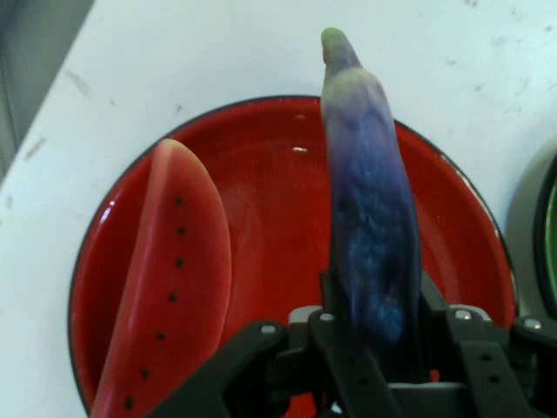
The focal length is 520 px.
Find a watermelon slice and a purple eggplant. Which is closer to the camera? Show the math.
Watermelon slice: pixel (166, 286), depth ≈ 26.0 cm
Purple eggplant: pixel (371, 226), depth ≈ 15.2 cm
Compare the depths: 15.2 < 26.0
Answer: purple eggplant
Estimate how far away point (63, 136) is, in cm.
35.7
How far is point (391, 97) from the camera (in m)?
0.349
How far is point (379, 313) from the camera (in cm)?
15.0
